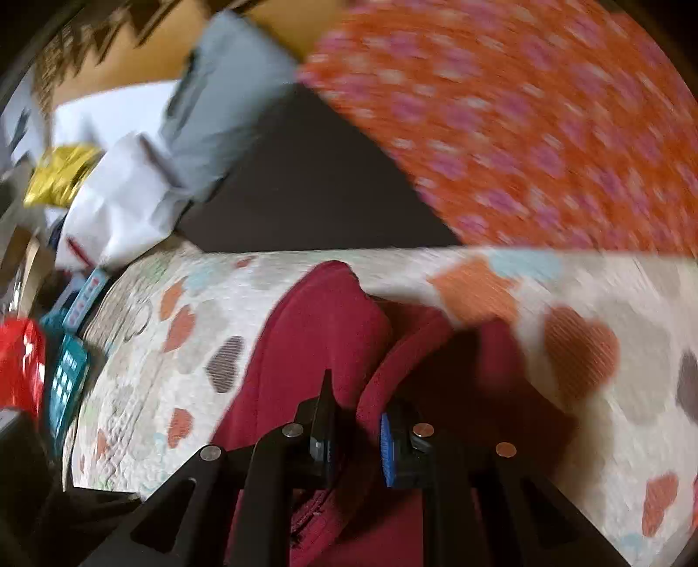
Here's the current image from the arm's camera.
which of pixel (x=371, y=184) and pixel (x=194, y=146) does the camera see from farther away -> pixel (x=194, y=146)
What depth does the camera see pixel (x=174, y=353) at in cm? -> ~37.1 centimetres
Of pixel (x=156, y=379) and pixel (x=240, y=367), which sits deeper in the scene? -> pixel (x=156, y=379)
